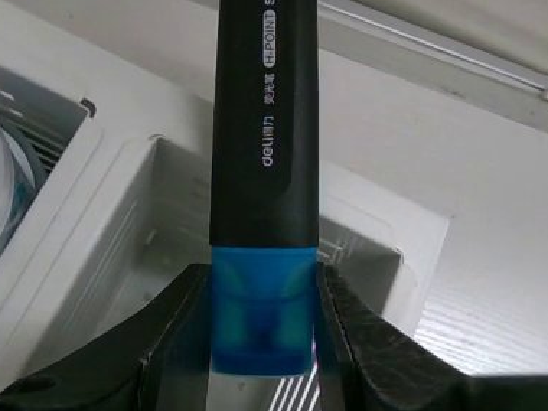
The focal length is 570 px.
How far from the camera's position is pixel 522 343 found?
0.974 feet

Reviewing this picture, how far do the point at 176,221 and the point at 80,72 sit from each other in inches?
2.97

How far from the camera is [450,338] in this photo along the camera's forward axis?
0.950 feet

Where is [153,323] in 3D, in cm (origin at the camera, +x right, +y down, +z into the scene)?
(-2.1, 2.1, 10.0)

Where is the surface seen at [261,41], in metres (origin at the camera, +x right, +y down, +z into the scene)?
(-0.003, -0.041, 0.142)

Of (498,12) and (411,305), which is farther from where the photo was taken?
(498,12)

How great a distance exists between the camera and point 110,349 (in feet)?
0.29

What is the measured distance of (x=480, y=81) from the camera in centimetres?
34.3

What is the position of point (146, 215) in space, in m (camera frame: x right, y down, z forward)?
(-0.044, 0.004, 0.196)

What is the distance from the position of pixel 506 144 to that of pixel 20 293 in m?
0.28

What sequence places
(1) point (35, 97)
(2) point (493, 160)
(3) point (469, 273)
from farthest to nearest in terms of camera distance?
1. (2) point (493, 160)
2. (3) point (469, 273)
3. (1) point (35, 97)

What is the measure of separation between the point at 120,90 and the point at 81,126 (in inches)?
0.58

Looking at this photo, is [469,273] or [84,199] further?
[469,273]

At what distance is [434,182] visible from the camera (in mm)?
312

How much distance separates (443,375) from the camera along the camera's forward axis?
73 millimetres

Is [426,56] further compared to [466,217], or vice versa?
[426,56]

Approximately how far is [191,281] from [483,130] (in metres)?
0.25

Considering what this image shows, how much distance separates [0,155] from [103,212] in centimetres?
2.7

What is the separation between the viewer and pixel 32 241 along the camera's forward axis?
0.14 meters

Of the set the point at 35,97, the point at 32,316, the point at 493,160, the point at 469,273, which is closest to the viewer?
the point at 32,316

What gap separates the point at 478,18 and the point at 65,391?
1.091 feet

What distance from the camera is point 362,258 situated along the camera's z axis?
162 millimetres

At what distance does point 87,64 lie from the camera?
0.500ft
